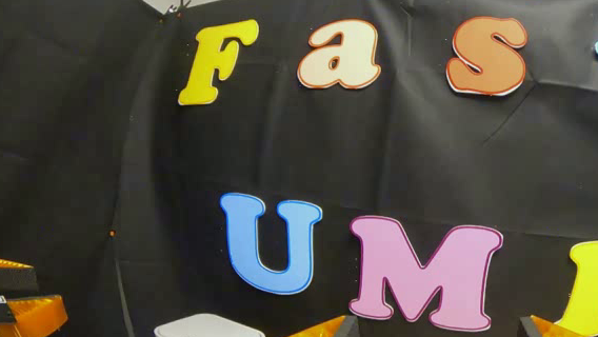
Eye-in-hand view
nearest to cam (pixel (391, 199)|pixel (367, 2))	pixel (391, 199)
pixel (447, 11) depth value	30.2 inches
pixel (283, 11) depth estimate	39.8 inches
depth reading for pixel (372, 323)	30.1 inches
